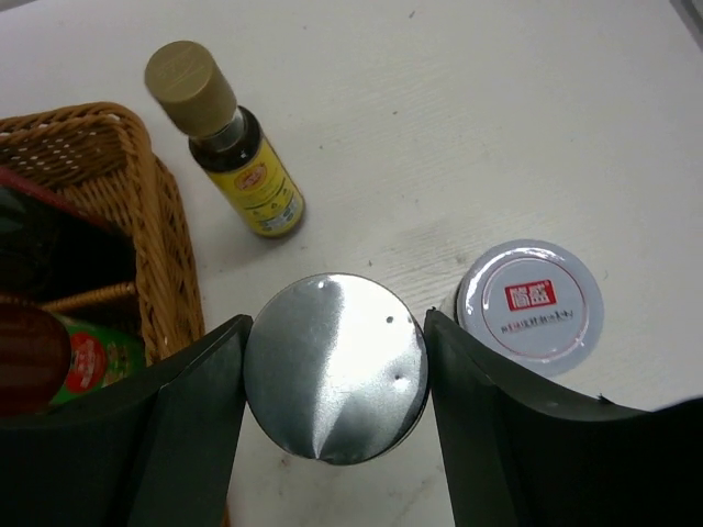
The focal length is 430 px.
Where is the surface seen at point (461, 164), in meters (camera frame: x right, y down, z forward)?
(0.078, -0.074, 0.308)

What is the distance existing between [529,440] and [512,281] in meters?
0.14

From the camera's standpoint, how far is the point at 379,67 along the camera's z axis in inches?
13.10

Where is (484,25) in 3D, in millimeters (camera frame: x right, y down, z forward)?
(103, -189, 335)

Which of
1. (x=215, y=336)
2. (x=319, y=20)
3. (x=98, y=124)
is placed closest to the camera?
(x=215, y=336)

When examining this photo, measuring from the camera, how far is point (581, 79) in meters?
0.32

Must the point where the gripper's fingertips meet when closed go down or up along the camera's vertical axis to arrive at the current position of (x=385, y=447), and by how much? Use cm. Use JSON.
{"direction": "down", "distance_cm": 3.0}

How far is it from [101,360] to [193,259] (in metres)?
0.10

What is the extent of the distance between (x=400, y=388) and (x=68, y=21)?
43.3 centimetres

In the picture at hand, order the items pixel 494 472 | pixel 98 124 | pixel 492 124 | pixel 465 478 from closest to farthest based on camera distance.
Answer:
pixel 494 472
pixel 465 478
pixel 98 124
pixel 492 124

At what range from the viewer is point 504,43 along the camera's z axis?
0.33m

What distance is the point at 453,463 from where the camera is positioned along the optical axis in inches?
4.32

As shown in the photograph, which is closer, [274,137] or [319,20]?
[274,137]

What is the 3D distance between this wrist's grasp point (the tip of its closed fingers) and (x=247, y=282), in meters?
0.17

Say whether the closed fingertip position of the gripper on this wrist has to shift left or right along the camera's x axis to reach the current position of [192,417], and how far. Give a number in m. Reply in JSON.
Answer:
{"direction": "left", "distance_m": 0.030}

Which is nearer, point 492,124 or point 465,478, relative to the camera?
point 465,478

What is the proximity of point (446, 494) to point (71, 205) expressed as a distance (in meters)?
0.28

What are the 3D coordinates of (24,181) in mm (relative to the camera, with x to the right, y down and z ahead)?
(-167, -43, 217)

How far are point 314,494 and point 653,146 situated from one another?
32.8cm

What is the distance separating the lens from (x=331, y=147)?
1.046 ft

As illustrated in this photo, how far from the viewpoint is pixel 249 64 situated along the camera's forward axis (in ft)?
1.12

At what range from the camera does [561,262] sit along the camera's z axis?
0.626 ft

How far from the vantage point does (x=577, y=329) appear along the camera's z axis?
0.608 feet

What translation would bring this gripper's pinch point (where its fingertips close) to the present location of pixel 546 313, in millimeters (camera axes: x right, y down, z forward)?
(89, 1, 38)

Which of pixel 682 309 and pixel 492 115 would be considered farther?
pixel 492 115

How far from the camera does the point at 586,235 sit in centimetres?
29.0

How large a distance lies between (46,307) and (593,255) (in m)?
0.34
